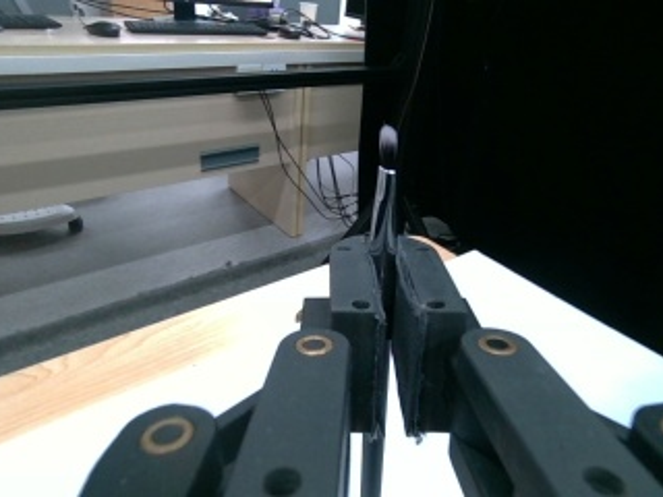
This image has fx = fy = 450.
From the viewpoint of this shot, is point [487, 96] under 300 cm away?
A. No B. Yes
B
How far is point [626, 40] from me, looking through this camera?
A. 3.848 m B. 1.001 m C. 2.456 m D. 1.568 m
B
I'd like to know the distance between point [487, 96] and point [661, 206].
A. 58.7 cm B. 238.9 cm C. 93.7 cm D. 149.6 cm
A
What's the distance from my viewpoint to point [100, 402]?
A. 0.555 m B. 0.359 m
B
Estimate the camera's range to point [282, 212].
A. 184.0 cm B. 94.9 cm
A
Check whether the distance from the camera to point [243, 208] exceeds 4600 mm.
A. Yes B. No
B
